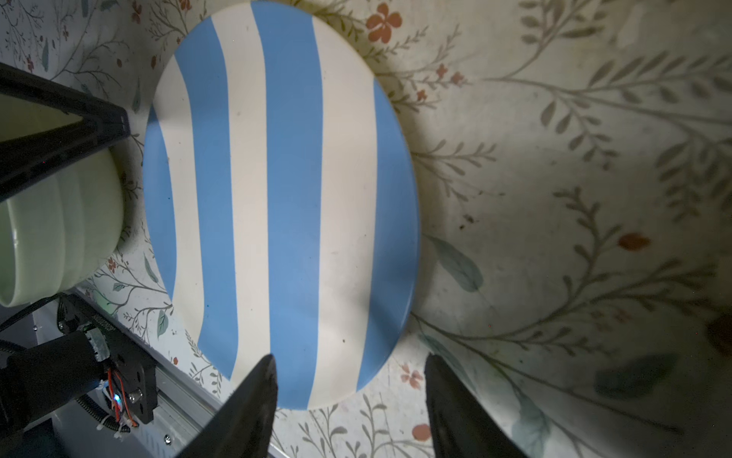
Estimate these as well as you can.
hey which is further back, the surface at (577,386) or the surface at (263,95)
Looks like the surface at (263,95).

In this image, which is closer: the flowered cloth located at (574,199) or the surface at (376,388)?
The flowered cloth located at (574,199), I think.

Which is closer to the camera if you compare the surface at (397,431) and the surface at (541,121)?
It's the surface at (541,121).

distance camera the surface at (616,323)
That's 0.082 m.

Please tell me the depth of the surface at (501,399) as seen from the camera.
About 0.101 m.

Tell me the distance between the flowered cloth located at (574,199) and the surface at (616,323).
About 0.039 m.

